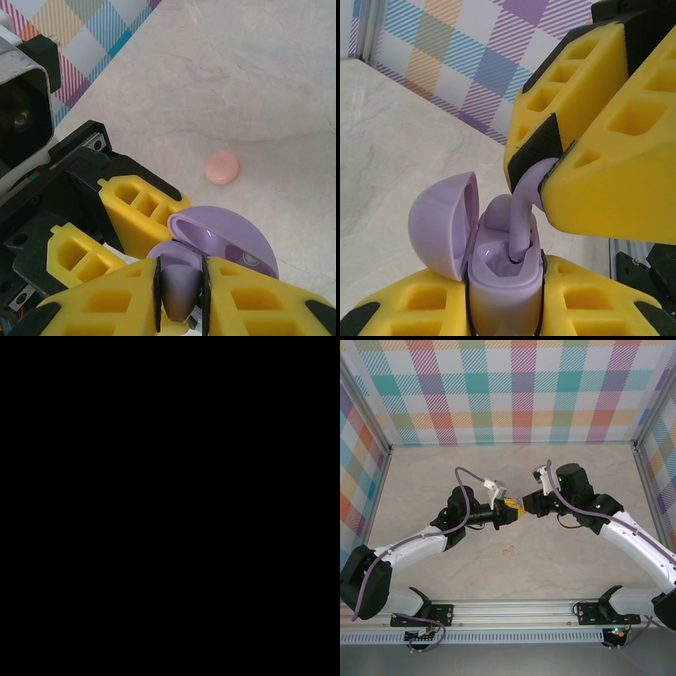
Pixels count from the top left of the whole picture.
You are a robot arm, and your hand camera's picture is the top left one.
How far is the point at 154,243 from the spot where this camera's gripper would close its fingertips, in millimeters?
34

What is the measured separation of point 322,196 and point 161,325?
29.2 cm

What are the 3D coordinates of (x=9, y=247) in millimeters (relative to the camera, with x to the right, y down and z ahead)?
(-63, 32, 110)

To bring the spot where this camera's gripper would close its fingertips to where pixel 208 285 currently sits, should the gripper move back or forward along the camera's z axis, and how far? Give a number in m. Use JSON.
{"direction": "back", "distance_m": 0.020}

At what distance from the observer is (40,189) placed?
126mm

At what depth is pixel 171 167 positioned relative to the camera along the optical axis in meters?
0.448

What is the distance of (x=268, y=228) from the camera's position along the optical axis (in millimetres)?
338

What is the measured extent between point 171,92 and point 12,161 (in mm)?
448

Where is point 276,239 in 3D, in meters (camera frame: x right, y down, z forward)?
(0.131, 0.086, 0.328)

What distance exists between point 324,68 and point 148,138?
0.983 feet

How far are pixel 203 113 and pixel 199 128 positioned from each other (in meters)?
0.031

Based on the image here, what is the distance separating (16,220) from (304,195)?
0.318m

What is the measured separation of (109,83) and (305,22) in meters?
0.411

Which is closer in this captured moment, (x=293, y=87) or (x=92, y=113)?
(x=293, y=87)

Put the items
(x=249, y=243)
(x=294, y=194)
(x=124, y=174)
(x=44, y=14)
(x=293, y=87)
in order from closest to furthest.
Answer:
(x=249, y=243), (x=124, y=174), (x=294, y=194), (x=293, y=87), (x=44, y=14)

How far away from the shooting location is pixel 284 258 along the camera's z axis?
314 mm

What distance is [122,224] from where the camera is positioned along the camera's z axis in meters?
0.131

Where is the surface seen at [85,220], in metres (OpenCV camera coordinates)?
(-0.046, 0.030, 0.157)

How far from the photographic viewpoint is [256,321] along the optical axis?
0.181ft

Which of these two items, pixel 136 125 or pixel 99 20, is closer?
pixel 136 125

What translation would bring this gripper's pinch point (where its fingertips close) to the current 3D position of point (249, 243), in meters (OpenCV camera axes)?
(0.026, -0.007, 0.010)

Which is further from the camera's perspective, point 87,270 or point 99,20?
point 99,20

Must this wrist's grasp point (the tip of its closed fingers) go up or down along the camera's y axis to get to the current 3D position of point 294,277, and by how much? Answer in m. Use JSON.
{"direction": "down", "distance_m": 0.088}

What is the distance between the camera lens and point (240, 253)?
10.4cm

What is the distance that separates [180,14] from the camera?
0.624m

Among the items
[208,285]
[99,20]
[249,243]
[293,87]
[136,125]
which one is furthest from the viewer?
[99,20]

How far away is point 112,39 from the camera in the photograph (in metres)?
0.718
